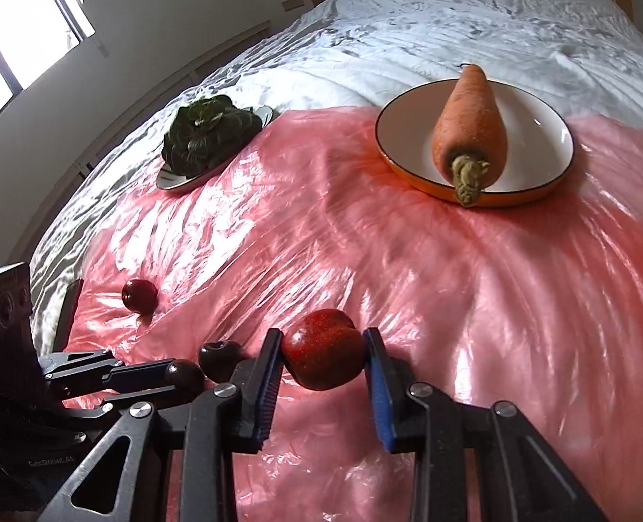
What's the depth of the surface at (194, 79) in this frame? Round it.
About 131 cm from the camera.

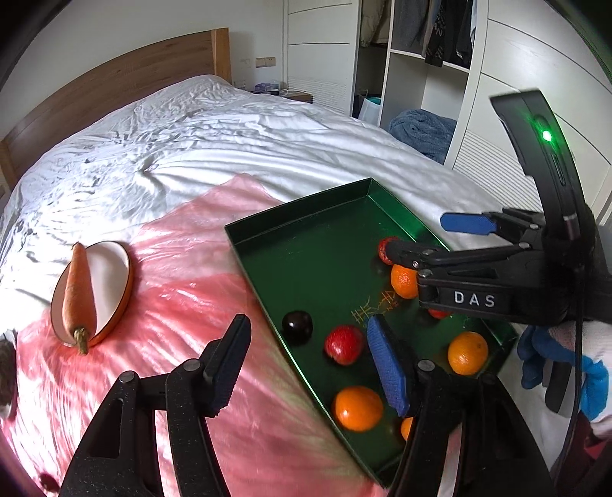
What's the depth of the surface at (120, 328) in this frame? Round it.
About 20 cm from the camera.

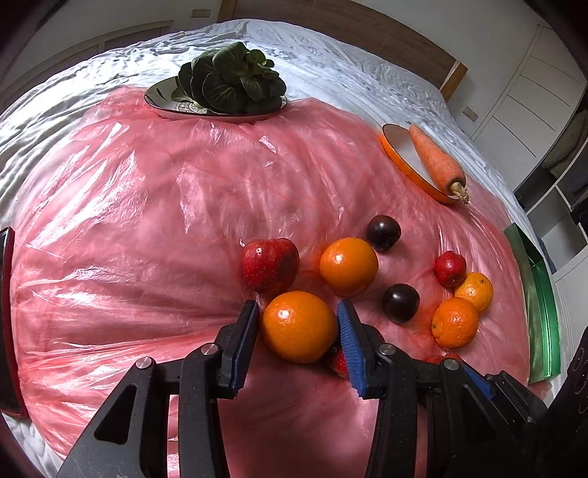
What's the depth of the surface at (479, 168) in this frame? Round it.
About 47 cm from the camera.

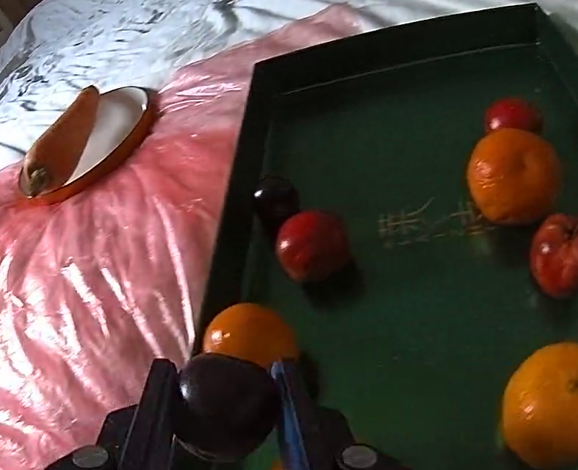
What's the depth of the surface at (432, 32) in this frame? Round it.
About 29 cm from the camera.

